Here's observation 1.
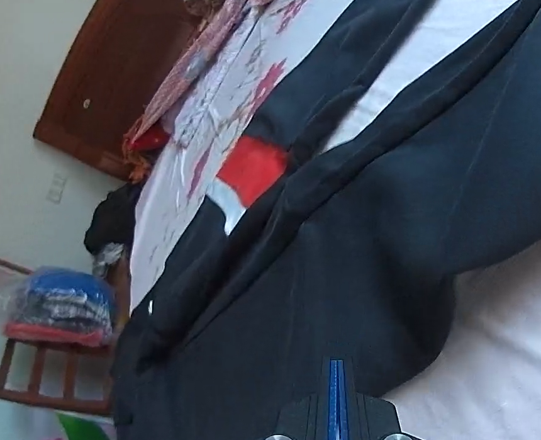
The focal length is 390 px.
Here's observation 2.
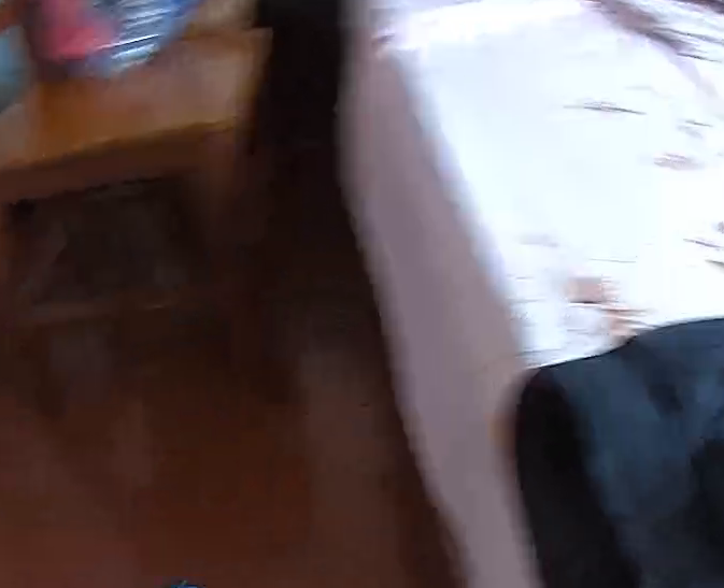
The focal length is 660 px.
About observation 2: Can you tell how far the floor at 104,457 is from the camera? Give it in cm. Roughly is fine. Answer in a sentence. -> The depth is 95cm.
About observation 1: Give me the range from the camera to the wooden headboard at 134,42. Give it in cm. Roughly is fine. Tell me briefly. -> 177cm, roughly.
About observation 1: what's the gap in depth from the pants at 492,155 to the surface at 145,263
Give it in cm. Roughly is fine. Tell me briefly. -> 78cm, approximately.
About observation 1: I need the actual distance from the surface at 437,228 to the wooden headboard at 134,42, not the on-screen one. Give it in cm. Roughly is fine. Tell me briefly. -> Around 200cm, point to point.
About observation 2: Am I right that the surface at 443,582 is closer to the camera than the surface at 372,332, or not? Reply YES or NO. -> YES
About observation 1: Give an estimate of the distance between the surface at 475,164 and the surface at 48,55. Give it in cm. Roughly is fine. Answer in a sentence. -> My estimate is 219cm.
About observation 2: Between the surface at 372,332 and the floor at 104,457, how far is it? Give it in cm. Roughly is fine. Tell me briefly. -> roughly 50cm
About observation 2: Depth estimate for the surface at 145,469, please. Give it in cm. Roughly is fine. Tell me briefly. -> 93cm.
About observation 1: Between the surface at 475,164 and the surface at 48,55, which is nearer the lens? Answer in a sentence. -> The surface at 475,164 is nearer the lens.
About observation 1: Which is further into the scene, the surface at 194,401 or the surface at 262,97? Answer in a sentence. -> The surface at 262,97 is further.
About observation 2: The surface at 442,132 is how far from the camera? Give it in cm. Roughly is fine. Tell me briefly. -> 54cm or so.
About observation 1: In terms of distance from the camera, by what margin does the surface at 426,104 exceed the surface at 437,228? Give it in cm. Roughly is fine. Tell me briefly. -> 4cm farther.
